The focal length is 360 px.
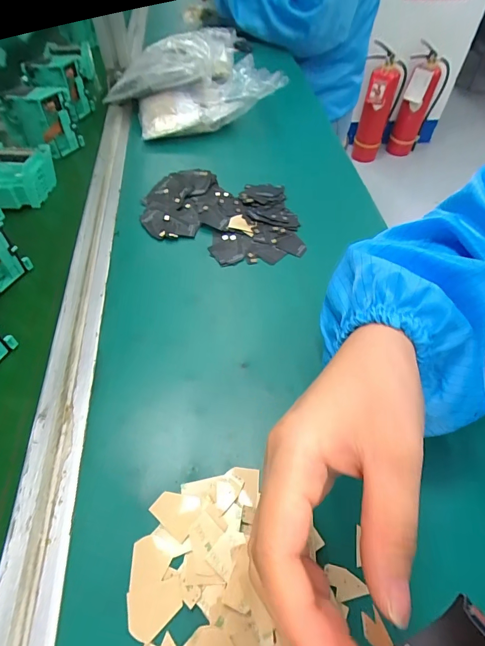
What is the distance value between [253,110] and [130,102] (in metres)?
0.203

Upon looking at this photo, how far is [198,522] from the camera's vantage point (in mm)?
222

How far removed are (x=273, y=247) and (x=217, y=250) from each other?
5.9 centimetres

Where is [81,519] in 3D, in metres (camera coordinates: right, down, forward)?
(-0.100, 0.122, 0.225)

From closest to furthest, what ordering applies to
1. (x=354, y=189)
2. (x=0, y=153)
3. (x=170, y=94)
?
(x=0, y=153) → (x=170, y=94) → (x=354, y=189)

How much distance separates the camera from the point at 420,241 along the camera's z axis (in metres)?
0.284

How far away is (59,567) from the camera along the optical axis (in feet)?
0.688

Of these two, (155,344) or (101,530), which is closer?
(101,530)

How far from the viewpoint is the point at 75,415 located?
0.265 m

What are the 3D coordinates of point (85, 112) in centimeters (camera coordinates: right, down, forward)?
(-24.1, -32.4, 55.7)

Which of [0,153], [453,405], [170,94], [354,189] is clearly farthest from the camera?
[354,189]

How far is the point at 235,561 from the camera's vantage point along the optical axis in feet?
0.680

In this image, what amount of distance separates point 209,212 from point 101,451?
26.6cm

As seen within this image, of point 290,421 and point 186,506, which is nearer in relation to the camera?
point 290,421

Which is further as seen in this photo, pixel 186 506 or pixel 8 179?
pixel 8 179

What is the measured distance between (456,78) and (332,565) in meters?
2.531

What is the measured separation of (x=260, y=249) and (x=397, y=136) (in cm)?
198.4

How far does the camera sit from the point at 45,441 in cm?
25.2

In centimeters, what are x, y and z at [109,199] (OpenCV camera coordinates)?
(-15.4, -14.2, 41.8)

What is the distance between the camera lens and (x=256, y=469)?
0.246 metres

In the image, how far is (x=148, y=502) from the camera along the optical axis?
23.1 cm

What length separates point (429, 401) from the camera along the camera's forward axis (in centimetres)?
19.9

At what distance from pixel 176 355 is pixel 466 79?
2716 mm
